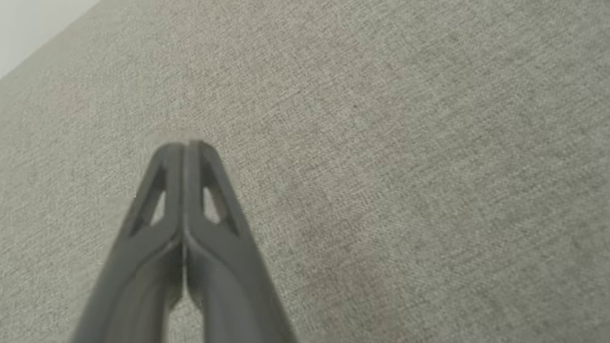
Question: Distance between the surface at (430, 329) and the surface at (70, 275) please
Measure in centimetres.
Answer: 14.1 cm

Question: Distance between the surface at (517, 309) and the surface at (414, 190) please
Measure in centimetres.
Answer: 4.2 cm

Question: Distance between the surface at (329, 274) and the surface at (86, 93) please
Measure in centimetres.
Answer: 19.7 cm

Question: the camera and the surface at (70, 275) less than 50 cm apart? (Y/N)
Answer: Y

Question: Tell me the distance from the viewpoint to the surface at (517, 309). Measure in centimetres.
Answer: 13.6 cm

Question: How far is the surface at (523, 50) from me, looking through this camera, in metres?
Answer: 0.170 m

